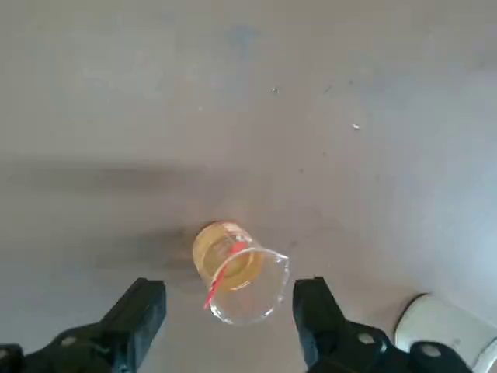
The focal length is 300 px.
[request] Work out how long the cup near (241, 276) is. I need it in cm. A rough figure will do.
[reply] 11 cm
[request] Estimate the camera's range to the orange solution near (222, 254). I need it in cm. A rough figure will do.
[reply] 29 cm
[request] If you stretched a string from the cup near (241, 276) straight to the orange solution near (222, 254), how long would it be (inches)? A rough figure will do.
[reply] 2 in
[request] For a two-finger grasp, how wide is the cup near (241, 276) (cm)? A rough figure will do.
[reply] 8 cm
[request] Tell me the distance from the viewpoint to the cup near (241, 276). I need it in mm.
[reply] 331 mm
